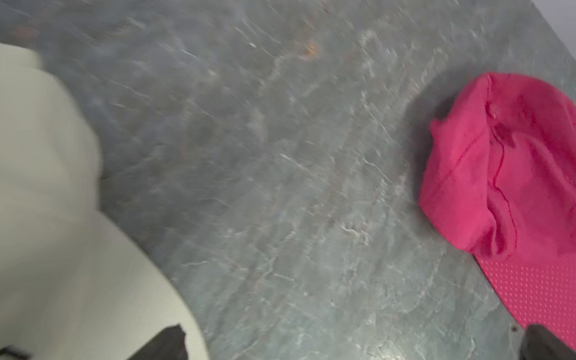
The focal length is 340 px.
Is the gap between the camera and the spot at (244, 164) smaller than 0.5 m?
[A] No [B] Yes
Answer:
[B]
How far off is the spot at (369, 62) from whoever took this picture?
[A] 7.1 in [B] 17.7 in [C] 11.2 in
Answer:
[C]
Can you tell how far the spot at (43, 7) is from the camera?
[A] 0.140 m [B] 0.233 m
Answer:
[B]
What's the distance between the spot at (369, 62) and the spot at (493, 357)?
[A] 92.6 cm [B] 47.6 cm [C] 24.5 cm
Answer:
[C]
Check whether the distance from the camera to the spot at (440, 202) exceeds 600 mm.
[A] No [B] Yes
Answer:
[A]
